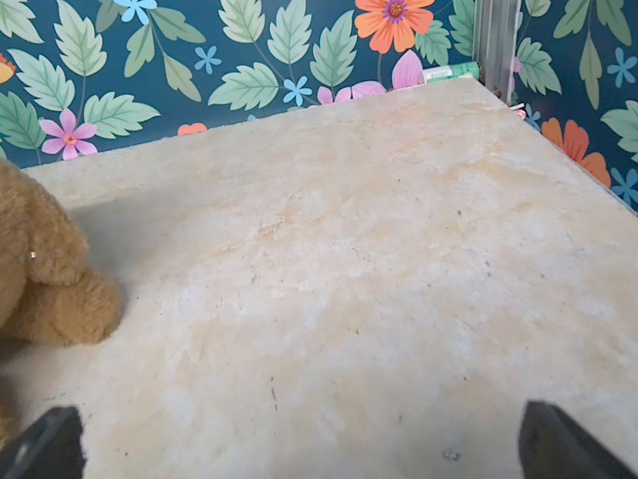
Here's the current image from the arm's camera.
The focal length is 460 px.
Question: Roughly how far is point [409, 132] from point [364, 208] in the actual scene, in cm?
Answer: roughly 12.3 cm

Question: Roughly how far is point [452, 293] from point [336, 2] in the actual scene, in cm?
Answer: roughly 29.6 cm

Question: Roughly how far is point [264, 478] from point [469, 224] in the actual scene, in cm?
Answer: roughly 20.3 cm

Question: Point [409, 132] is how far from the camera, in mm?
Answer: roughly 439 mm

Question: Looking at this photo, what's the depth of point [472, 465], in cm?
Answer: roughly 22.1 cm

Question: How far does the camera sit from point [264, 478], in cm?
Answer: roughly 22.4 cm

